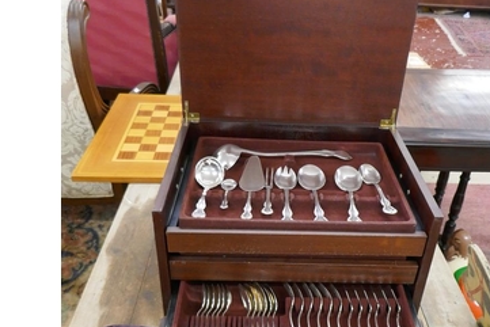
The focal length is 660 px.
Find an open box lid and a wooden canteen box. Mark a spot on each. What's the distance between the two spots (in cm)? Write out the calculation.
Open box lid: pixel (295, 18), depth ≈ 115.2 cm
Wooden canteen box: pixel (304, 273), depth ≈ 105.3 cm
Gap across the image ≈ 43.7 cm
Depth gap = 115.2 - 105.3 = 9.9 cm
Distance = sqrt(gap across the image^2 + depth gap^2) = sqrt(43.7^2 + 9.9^2) = 44.8 cm
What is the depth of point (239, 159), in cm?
123.5
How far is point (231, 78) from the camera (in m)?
1.200
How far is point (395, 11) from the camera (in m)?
1.147
